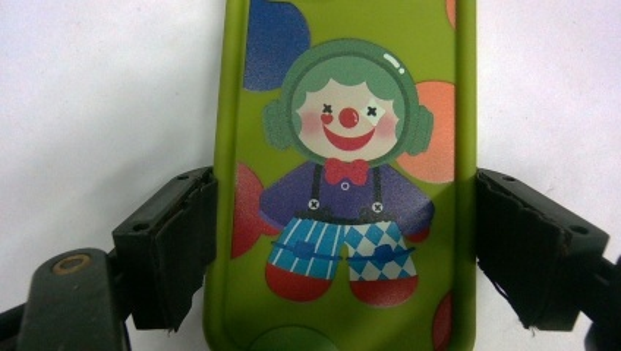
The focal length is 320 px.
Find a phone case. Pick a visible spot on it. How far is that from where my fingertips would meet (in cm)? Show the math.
Where the fingertips would meet: pixel (339, 193), depth: about 11.2 cm
Phone case: pixel (341, 269), depth: about 8.0 cm
Ahead = object depth - fingertip depth = 8.0 - 11.2 = -3.2 cm
Right of the fingertips: about -0.2 cm
Down from the fingertips: about 1.7 cm
Total distance = sqrt(ahead^2 + right^2 + down^2) = sqrt((-3.2)^2 + (-0.2)^2 + 1.7^2) = 3.6 cm
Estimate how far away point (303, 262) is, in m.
0.080
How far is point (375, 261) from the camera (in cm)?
8.0
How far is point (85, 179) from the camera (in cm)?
10.2
